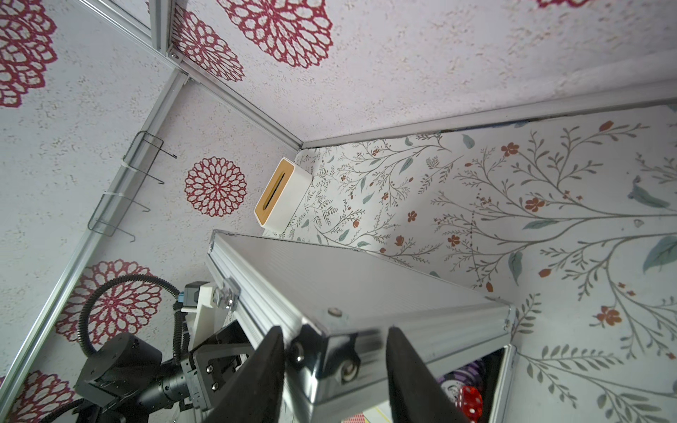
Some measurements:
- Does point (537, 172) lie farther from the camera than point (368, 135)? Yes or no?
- no
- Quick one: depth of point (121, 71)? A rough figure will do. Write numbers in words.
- fifty-seven centimetres
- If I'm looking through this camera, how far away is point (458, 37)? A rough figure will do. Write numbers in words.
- twenty-nine centimetres
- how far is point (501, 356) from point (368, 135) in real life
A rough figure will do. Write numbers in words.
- forty-four centimetres
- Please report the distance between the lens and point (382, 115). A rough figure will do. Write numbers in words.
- fifty centimetres
